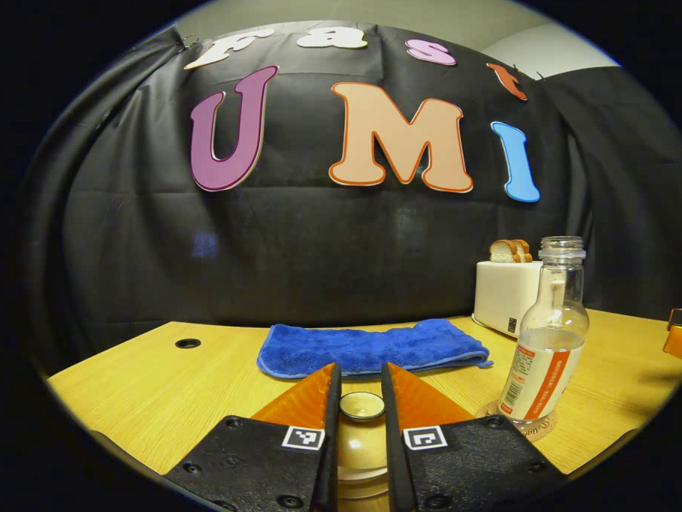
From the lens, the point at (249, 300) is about forty-nine centimetres away.
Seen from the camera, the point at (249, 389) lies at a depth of twenty-four centimetres.
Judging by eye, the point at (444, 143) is forty-five centimetres from the camera.
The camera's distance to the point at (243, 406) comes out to twenty centimetres.
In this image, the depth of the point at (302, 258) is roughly forty-eight centimetres.
